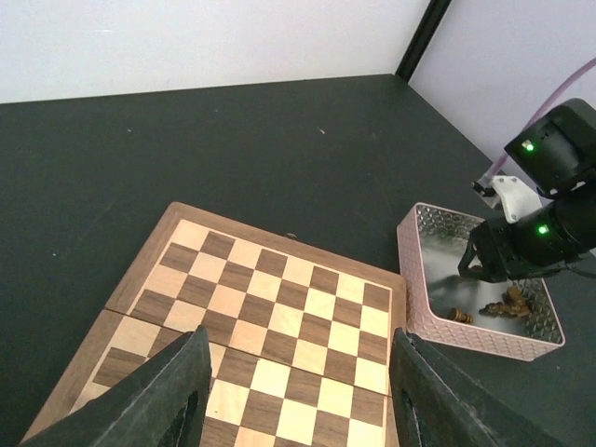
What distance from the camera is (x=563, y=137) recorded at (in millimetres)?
310

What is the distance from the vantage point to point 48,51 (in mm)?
477

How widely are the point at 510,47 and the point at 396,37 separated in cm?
22.7

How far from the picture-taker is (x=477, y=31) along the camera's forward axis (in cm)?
71.2

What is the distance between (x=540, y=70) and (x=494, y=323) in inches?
18.64

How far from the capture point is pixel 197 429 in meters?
0.085

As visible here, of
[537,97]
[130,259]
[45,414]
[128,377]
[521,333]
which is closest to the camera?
[128,377]

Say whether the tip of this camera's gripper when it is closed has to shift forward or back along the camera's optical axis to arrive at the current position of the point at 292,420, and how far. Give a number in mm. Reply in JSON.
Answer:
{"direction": "forward", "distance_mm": 209}

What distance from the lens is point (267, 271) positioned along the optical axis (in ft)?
1.279

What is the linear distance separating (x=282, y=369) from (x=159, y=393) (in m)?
0.283

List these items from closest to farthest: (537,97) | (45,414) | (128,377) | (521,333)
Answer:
(128,377), (45,414), (521,333), (537,97)

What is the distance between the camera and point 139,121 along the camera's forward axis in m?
0.520

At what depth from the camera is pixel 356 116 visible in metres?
0.675

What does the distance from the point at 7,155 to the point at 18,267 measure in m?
0.165

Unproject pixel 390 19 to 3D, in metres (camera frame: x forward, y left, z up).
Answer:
(0.734, -0.185, 0.420)

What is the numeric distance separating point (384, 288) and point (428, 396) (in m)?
0.357

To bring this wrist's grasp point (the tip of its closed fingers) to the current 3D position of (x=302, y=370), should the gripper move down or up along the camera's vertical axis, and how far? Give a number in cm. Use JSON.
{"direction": "down", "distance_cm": 9.9}

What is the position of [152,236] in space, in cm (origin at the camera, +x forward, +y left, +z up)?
(38.1, 15.4, -1.1)

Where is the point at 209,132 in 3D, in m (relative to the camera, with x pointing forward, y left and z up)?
(0.541, 0.134, 0.138)

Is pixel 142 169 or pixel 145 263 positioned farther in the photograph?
pixel 142 169

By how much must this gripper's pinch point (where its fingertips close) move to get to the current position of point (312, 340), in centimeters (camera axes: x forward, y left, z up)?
(25.8, -1.2, -7.8)

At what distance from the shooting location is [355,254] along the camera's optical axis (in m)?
0.466

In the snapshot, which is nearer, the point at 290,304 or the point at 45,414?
the point at 45,414

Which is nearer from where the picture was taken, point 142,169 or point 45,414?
point 45,414

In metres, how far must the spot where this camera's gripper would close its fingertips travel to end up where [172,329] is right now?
0.264

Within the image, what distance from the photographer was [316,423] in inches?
12.13

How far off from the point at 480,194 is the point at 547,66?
14.86 inches
